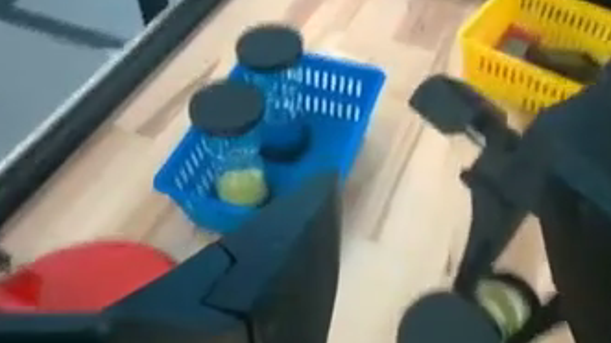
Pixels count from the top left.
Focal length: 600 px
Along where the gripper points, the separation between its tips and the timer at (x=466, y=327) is 0.11 m.
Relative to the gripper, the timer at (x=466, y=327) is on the right.
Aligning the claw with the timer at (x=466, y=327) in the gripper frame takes 0.02 m to the right and 0.13 m down.
